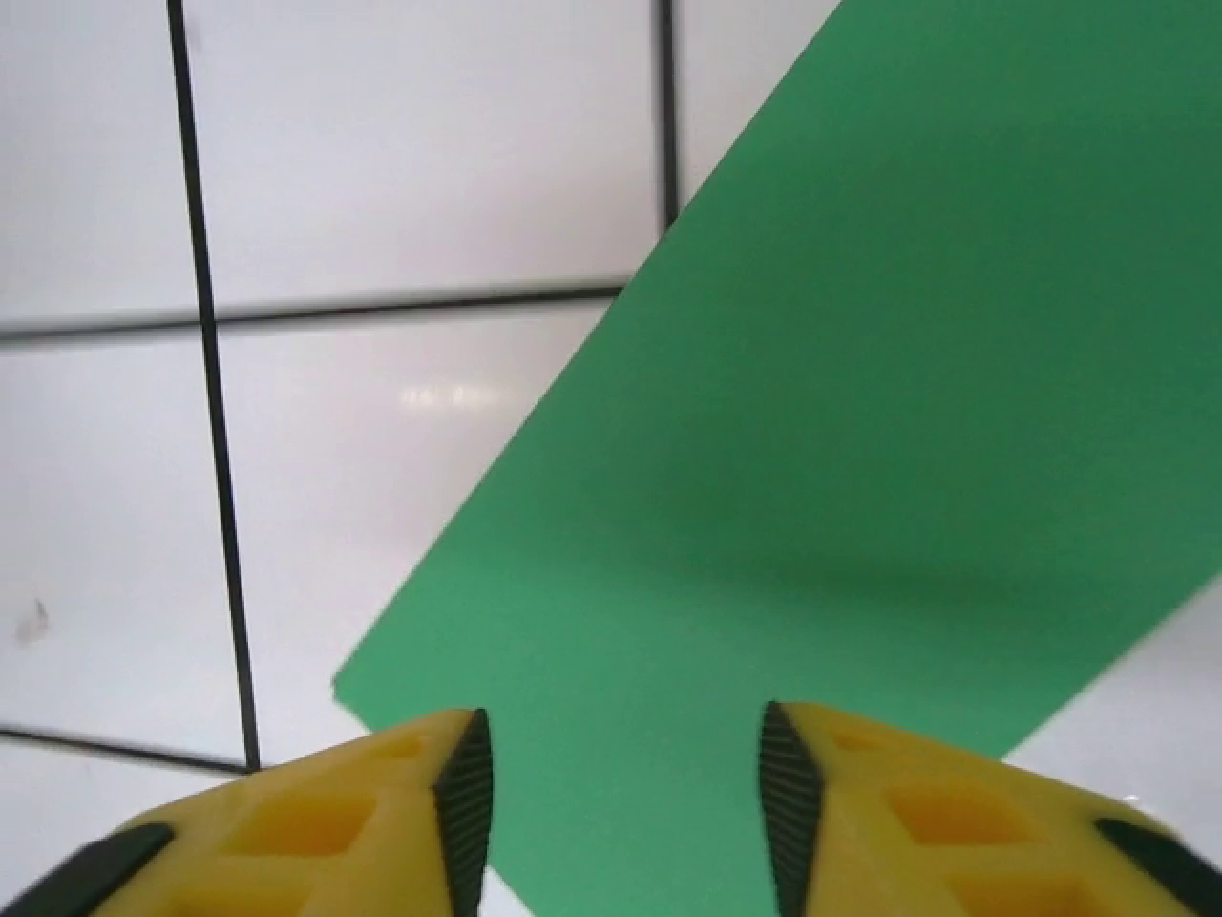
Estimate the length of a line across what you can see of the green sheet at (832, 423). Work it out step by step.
True size ≈ 9.6 cm
Endpoints: (638, 277), (1127, 646)
Size in the image = sqrt((1127 - 638)^2 + (646 - 277)^2) = 613 px
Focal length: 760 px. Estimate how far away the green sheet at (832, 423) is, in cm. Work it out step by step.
Depth = focal length * true size / size in the image = 760 * 9.6 / 613 = 11.9 cm
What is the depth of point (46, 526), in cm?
18.0
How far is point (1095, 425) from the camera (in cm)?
11.0
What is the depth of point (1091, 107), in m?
0.105
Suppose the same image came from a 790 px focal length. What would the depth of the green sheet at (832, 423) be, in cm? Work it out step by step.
Depth = focal length * true size / size in the image = 790 * 9.6 / 613 = 12.4 cm
